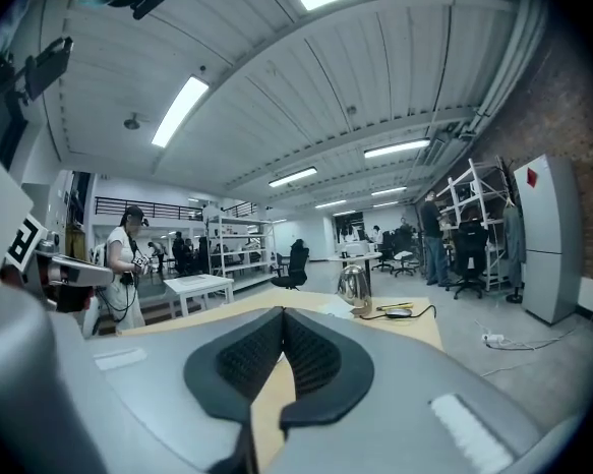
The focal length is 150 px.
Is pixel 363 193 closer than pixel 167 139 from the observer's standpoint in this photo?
No

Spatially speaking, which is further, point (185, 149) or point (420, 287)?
point (420, 287)

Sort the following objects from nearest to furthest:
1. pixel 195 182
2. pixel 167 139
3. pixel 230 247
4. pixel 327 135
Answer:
pixel 167 139 < pixel 327 135 < pixel 195 182 < pixel 230 247

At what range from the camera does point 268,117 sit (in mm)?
1803

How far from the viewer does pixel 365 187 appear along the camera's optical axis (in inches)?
189.59

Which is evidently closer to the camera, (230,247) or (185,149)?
(185,149)

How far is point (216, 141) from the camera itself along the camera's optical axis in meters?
2.083

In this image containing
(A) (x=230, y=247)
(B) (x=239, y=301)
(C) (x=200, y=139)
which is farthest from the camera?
(A) (x=230, y=247)

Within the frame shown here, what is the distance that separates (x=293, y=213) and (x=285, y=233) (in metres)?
0.898

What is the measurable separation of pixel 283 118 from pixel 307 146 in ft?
2.921

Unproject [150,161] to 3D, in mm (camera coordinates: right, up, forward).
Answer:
(-2756, 1436, 1977)

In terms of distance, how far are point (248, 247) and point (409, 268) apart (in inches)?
169.83

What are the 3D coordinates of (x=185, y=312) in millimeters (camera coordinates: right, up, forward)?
(-961, -678, 1076)

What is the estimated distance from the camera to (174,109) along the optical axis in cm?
95.3

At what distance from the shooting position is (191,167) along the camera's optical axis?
2.610m

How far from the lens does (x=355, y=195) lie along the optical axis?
5019 millimetres

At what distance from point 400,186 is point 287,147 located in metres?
4.131

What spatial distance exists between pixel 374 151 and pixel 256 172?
8.151ft

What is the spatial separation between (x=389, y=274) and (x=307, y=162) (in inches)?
137.05

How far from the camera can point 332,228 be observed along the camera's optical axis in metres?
5.604

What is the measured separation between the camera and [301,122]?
1.996 metres

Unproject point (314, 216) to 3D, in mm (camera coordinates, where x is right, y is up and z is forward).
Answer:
(664, 751, 5471)

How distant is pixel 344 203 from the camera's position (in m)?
5.167
